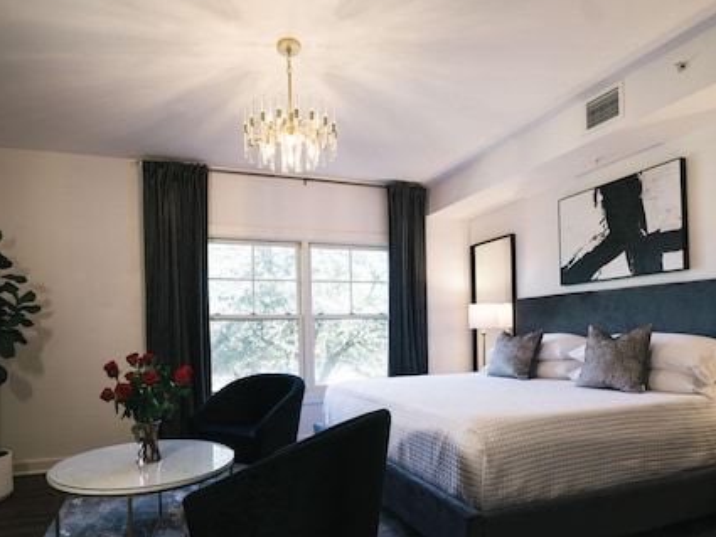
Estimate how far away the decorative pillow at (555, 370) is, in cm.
324.0
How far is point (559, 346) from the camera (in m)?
3.338
